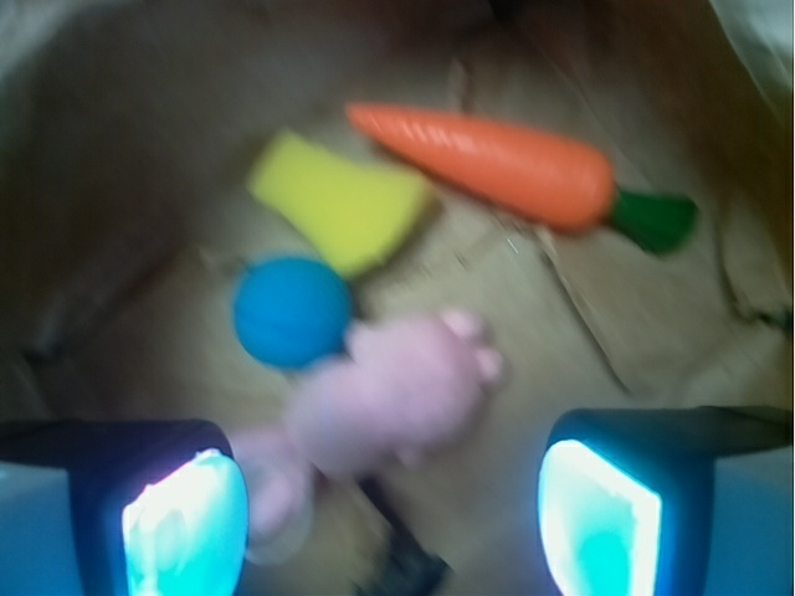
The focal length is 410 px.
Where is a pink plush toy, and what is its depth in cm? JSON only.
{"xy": [398, 391], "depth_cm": 12.5}
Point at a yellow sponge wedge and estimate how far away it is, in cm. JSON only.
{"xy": [342, 199], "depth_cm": 14.2}
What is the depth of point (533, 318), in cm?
15.9
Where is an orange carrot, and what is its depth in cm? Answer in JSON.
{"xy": [497, 155], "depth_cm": 13.7}
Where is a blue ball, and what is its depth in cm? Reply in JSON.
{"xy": [292, 311], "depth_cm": 13.1}
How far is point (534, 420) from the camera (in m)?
0.156
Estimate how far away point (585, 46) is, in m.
0.147
